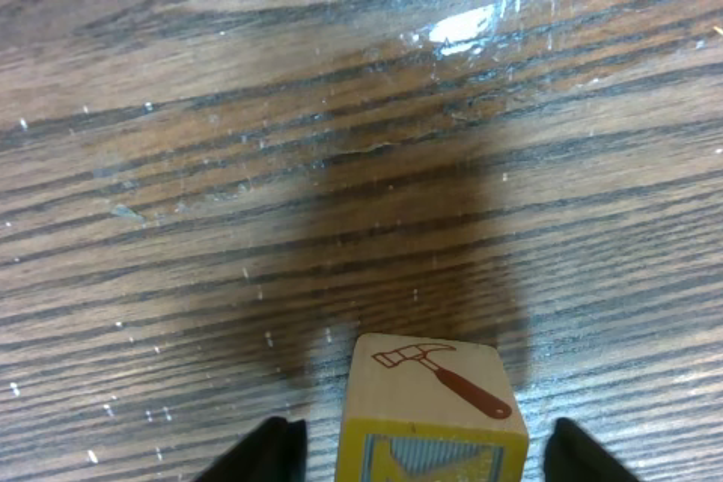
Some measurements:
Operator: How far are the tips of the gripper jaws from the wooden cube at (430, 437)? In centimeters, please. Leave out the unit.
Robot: 2.0
